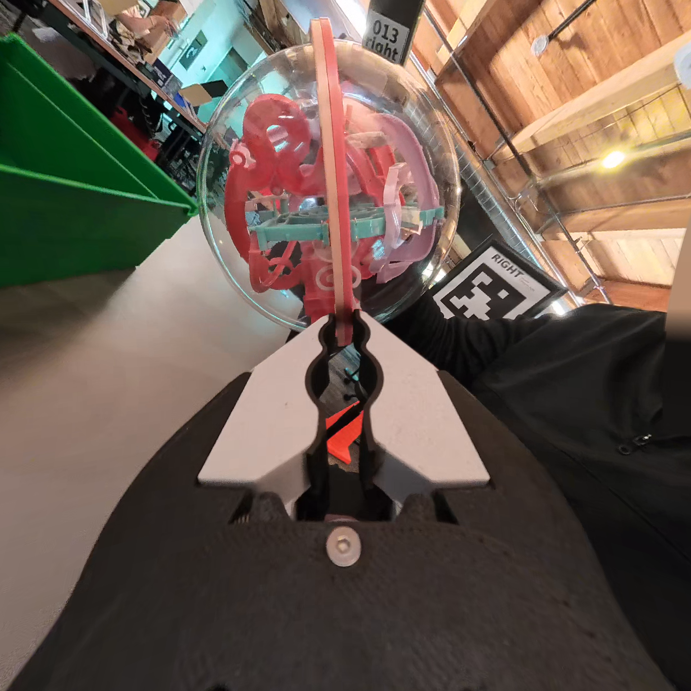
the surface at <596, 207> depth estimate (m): 3.449
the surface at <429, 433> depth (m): 0.074
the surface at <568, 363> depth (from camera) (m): 0.329
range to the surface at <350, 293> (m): 0.129
